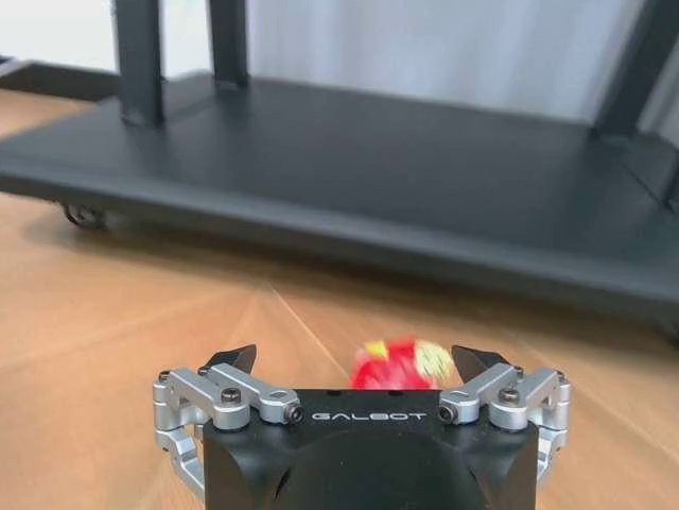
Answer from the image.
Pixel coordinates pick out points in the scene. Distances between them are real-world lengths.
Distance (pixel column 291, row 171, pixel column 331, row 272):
10.0 centimeters
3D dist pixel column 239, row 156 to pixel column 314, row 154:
7.2 centimeters
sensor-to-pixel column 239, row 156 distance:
38.7 centimeters
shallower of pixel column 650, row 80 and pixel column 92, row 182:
pixel column 92, row 182
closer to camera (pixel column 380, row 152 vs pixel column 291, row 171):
pixel column 291, row 171
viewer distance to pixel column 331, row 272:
39.5 centimeters
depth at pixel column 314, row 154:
40.6 centimeters
